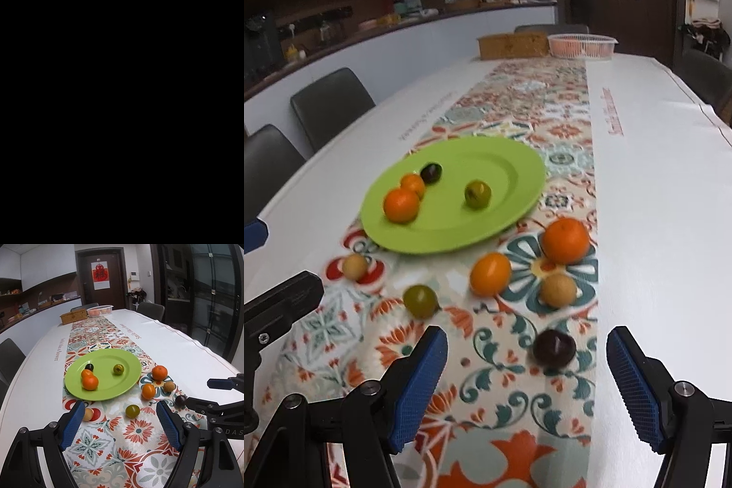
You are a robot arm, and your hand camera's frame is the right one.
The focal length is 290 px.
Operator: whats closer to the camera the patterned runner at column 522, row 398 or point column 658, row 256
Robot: The patterned runner at column 522, row 398
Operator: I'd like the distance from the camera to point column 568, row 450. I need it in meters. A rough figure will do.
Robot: 0.14 m
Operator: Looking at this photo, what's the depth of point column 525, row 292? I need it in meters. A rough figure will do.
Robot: 0.23 m
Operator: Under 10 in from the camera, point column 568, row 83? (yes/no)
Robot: No
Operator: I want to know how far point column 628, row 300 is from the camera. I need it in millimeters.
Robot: 208 mm
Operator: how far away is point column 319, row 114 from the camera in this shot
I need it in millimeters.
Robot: 946 mm
